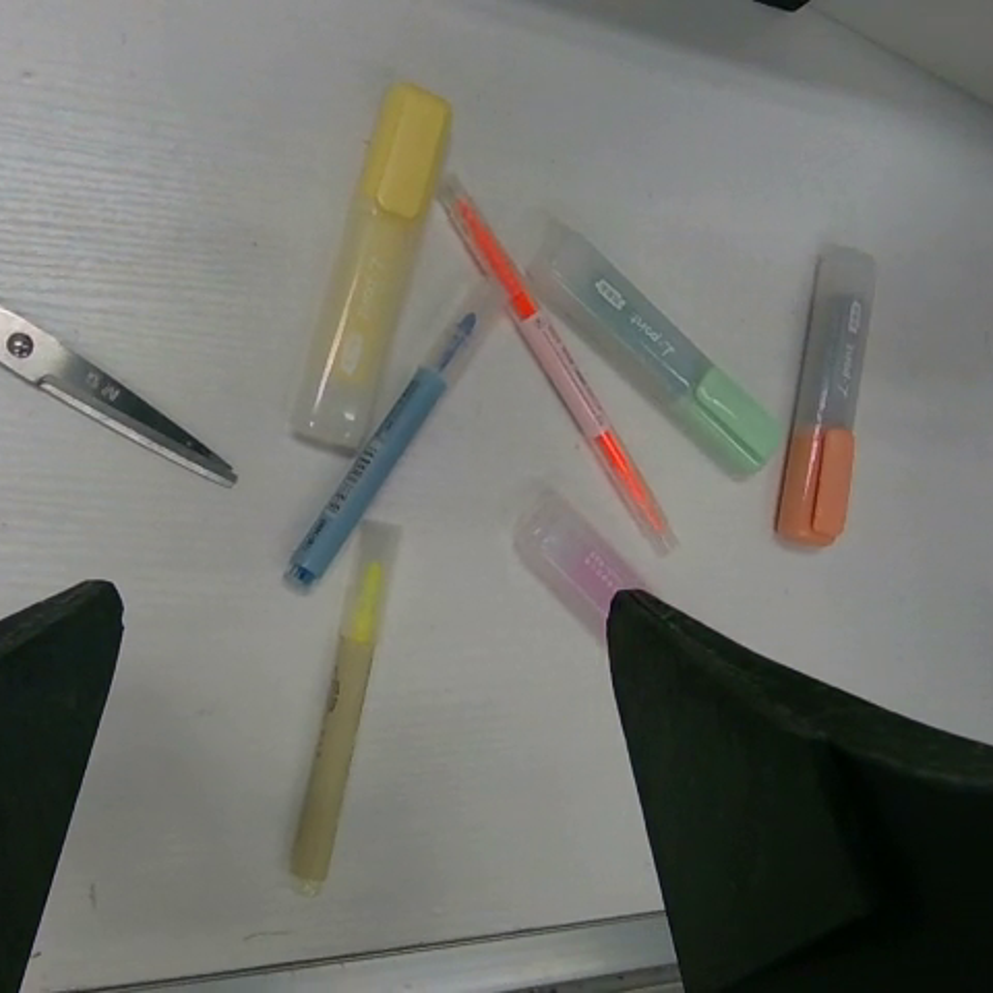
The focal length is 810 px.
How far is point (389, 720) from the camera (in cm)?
26.5
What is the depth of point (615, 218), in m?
0.29
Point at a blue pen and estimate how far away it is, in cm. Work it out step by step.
Pixel: (454, 346)
Opposite edges: (294, 583), (495, 285)
Apparent size = sqrt((495 - 294)^2 + (583 - 285)^2) = 359 px
Actual size ≈ 12.1 cm
Depth = focal length * actual size / apparent size = 810 * 12.1 / 359 = 27.3 cm
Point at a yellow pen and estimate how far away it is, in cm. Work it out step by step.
Pixel: (408, 143)
Opposite edges: (324, 444), (422, 89)
Apparent size = sqrt((422 - 324)^2 + (444 - 89)^2) = 368 px
Actual size ≈ 11.5 cm
Depth = focal length * actual size / apparent size = 810 * 11.5 / 368 = 25.3 cm
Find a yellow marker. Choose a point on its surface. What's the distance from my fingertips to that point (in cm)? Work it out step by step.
Where the fingertips would meet: pixel (358, 601), depth ≈ 14.9 cm
Yellow marker: pixel (317, 832), depth ≈ 25.4 cm
Ahead = object depth - fingertip depth = 25.4 - 14.9 = 10.5 cm
Right of the fingertips ≈ -1.7 cm
Down from the fingertips ≈ 8.5 cm
Distance = sqrt(ahead^2 + right^2 + down^2) = sqrt(10.5^2 + (-1.7)^2 + 8.5^2) = 13.6 cm
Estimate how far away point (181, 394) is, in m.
0.24
